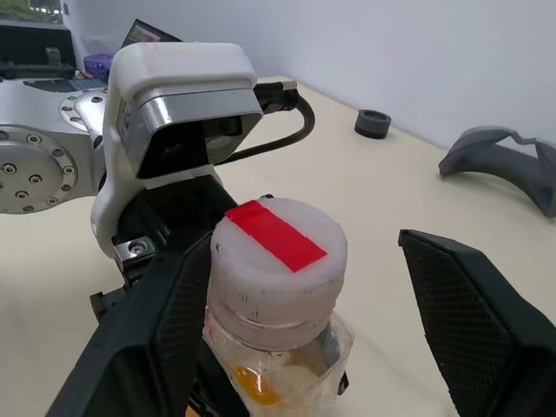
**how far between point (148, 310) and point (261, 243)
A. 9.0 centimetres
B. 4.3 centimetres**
B

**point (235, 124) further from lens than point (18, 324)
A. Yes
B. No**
B

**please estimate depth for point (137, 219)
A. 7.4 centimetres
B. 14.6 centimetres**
B

